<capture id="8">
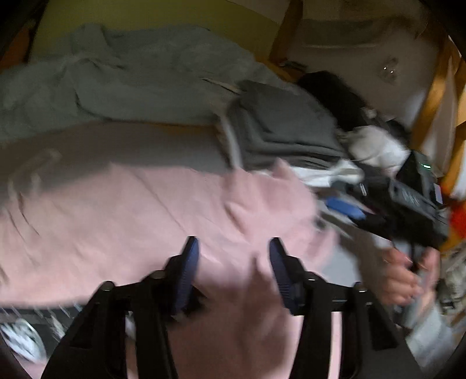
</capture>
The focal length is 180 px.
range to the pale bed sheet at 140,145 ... 10.9 in
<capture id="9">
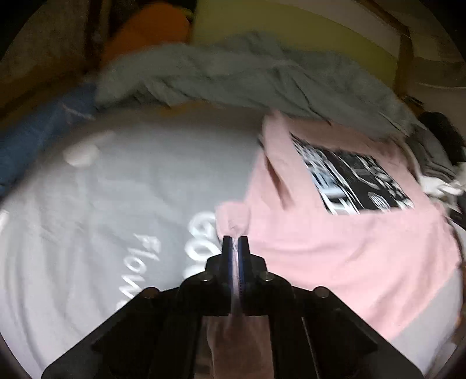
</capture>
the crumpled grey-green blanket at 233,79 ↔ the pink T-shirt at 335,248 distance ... 20.9 in
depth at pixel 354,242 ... 5.7 in
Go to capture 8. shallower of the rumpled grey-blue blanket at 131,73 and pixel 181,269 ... pixel 181,269
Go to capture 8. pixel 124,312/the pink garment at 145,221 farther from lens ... the pink garment at 145,221
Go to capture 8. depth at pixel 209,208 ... 8.2 in
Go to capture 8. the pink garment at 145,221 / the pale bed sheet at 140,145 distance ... 6.7 in
